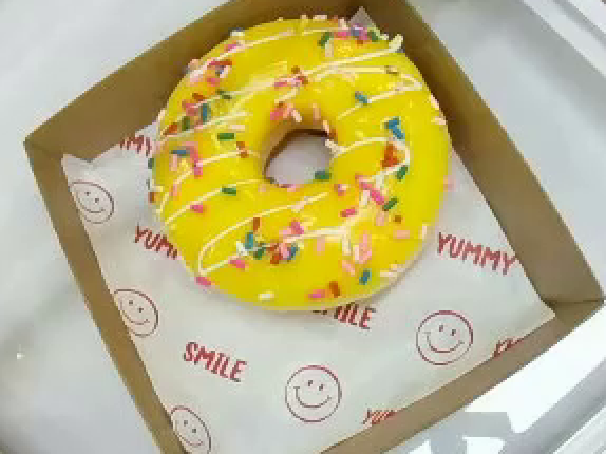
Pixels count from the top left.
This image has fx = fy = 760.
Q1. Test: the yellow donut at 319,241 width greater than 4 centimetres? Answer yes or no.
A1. Yes

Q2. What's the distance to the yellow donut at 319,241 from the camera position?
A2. 8.4 inches

